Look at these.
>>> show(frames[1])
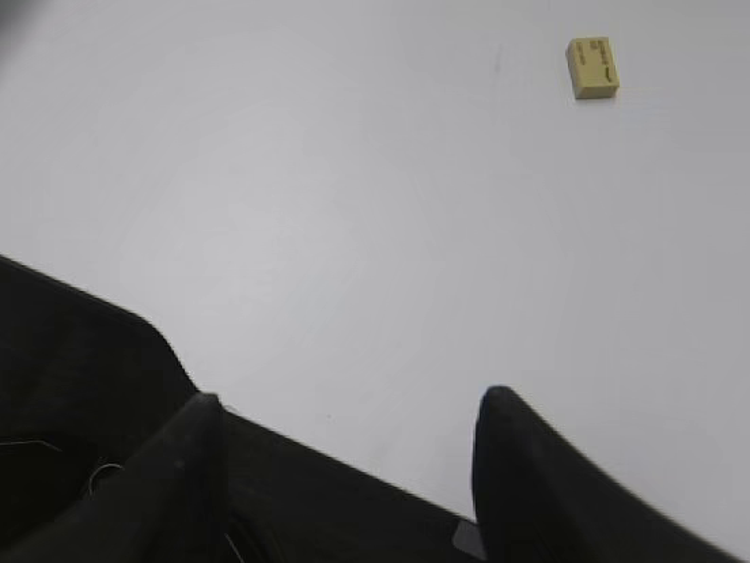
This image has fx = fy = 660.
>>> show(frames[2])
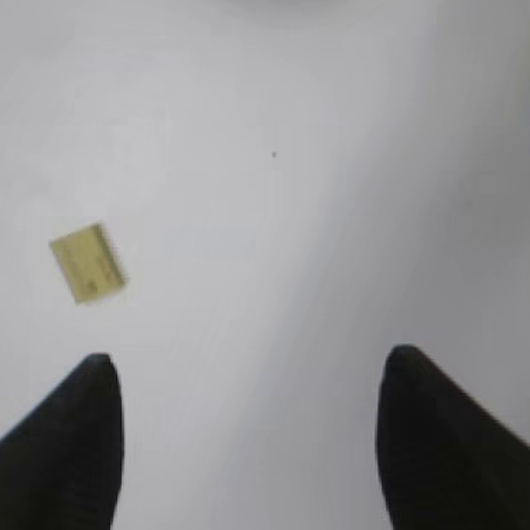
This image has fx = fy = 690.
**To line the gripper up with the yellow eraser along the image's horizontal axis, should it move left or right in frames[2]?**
left

